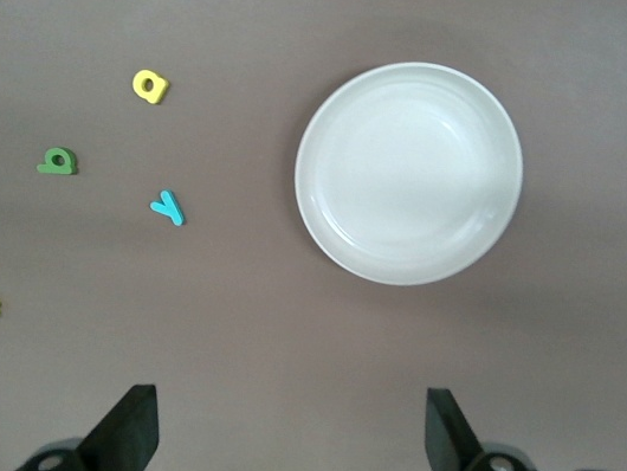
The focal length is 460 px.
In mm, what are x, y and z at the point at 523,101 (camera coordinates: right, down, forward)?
(186, -119, 397)

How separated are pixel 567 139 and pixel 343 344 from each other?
29.3cm

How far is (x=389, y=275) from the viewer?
0.436m

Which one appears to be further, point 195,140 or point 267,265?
point 267,265

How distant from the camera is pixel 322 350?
483mm

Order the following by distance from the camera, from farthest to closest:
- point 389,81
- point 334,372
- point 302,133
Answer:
point 334,372, point 302,133, point 389,81

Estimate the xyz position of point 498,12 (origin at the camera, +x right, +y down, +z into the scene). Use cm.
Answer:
(15.5, -18.7, 37.5)

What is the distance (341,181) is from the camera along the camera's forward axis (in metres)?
0.421

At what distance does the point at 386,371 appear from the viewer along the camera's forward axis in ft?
1.599

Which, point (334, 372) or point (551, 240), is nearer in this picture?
point (551, 240)

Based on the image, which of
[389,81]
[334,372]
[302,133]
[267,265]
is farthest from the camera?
[334,372]

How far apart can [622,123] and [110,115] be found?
0.461 meters

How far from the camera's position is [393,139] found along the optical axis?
0.407 m

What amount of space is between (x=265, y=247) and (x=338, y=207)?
8.3cm

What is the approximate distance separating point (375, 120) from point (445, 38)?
0.089 meters

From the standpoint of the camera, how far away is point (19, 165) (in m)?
0.434

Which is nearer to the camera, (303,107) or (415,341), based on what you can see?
(303,107)

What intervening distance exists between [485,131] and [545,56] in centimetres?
8.1

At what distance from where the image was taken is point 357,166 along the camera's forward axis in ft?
1.366

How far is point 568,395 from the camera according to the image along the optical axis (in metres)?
0.488

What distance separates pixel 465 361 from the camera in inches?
18.91

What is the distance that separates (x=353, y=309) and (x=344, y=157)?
155mm

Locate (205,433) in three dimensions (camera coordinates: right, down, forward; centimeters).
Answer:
(-12.3, 22.5, 52.4)
